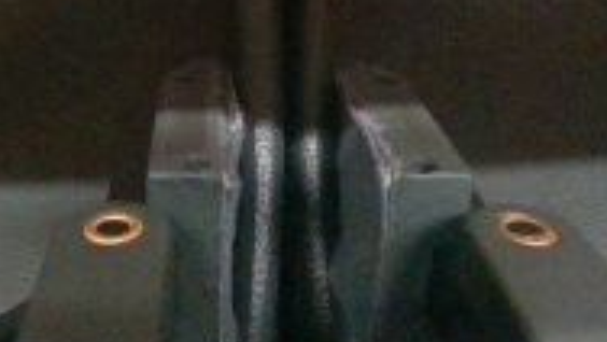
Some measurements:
Which of these two is further from the camera: point column 395, row 301, point column 550, row 159?
point column 550, row 159
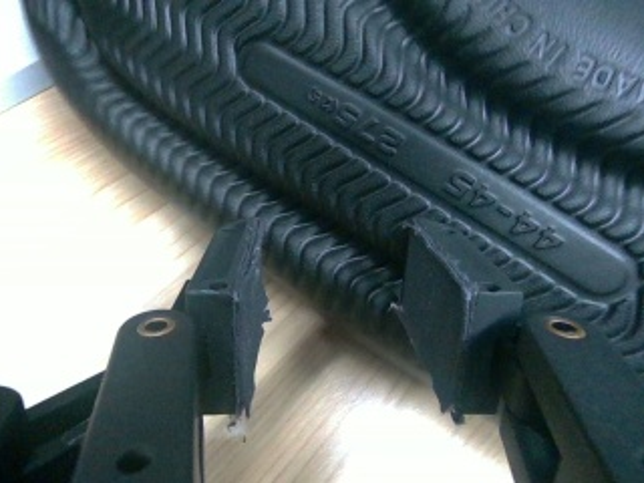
Which of these two is further from the camera: point column 222, row 125, point column 477, row 236?
point column 222, row 125
